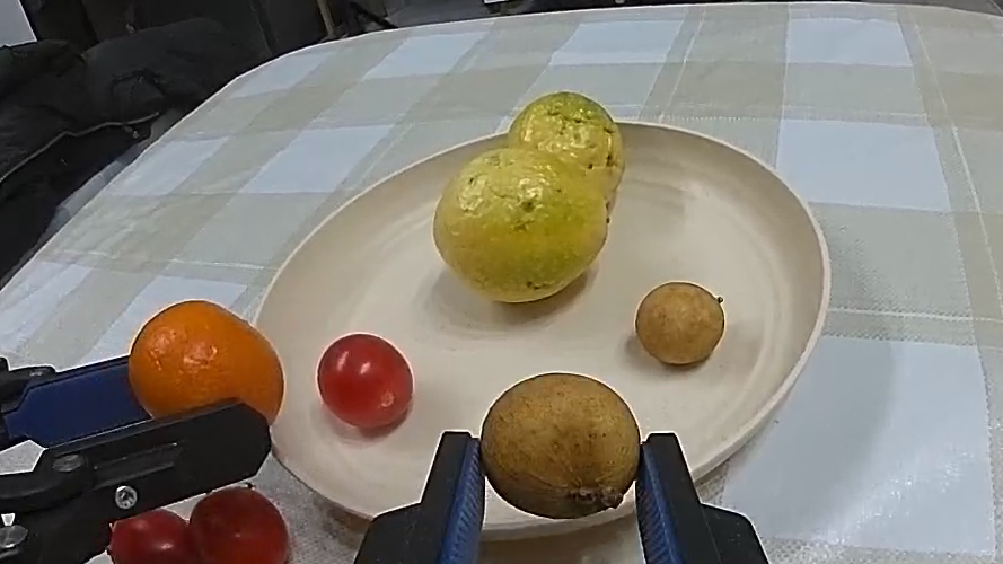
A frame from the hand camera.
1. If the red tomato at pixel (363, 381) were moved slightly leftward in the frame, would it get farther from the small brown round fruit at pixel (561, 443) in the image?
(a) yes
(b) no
(a) yes
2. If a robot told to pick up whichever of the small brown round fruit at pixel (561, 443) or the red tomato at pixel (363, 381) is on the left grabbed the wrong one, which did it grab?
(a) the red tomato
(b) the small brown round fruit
(b) the small brown round fruit
